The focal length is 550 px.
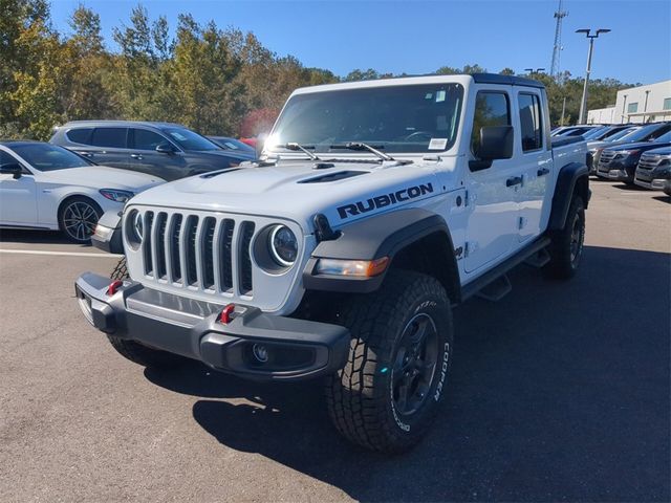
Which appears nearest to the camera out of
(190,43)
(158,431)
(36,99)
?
(158,431)

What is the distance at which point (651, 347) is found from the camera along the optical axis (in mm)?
4211

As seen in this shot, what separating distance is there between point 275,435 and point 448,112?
2.35 m

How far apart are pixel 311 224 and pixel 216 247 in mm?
495

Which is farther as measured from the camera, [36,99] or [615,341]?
[36,99]

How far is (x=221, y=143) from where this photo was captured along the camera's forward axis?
14.9 metres

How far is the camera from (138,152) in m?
10.5

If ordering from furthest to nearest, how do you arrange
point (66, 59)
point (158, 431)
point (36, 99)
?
point (66, 59), point (36, 99), point (158, 431)

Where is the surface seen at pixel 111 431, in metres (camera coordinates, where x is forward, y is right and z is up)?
(3.08, -1.26, -1.01)

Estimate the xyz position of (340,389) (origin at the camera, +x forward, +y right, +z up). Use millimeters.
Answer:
(2553, 22, -645)

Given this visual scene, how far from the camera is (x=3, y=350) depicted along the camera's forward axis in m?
4.11

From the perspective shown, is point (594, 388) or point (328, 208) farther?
point (594, 388)

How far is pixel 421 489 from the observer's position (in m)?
2.60

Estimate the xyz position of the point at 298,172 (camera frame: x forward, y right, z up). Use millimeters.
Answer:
(3354, -229, 487)

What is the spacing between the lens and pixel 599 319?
4.82 meters

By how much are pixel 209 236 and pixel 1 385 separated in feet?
6.68

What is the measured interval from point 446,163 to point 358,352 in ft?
5.09

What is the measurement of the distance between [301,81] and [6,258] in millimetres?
43861

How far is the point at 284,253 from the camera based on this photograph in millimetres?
2588

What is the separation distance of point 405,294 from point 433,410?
797 millimetres

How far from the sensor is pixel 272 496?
2.54m

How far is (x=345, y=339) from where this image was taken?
2322 mm

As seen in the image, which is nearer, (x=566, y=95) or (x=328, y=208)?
(x=328, y=208)
